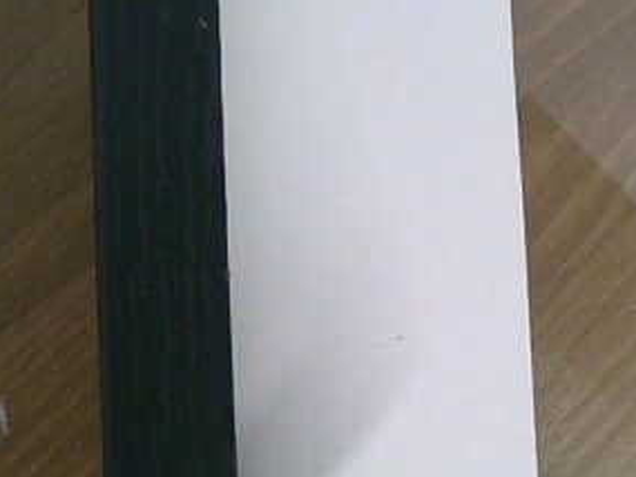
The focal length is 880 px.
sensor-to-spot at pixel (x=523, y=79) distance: 17.0 cm
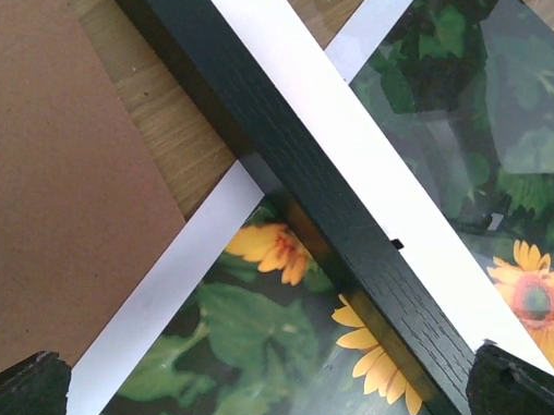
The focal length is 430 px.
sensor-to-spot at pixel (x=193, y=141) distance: 15.7 cm
